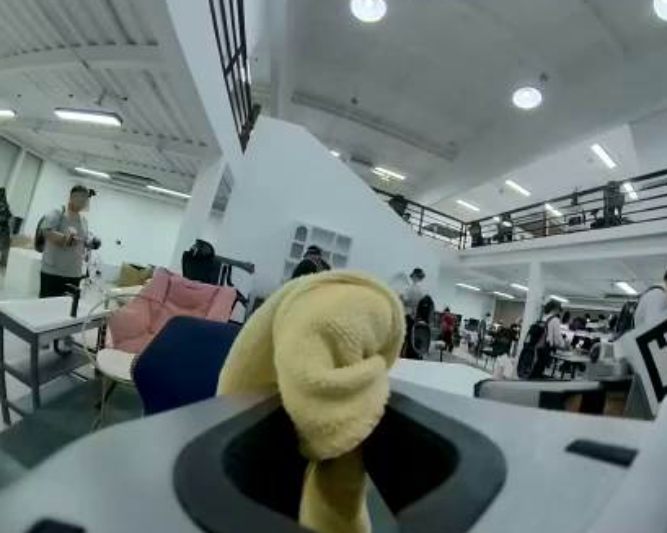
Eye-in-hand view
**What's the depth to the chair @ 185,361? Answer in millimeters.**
Somewhere near 731 millimeters.

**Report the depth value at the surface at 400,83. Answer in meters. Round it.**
Close to 5.03 meters.

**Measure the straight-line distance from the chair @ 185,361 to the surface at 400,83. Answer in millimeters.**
It comes to 6765 millimeters.

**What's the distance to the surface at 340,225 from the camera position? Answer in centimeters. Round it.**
It's about 405 centimeters away.

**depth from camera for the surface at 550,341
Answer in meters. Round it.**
Looks like 2.69 meters.

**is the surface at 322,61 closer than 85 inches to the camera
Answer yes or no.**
No

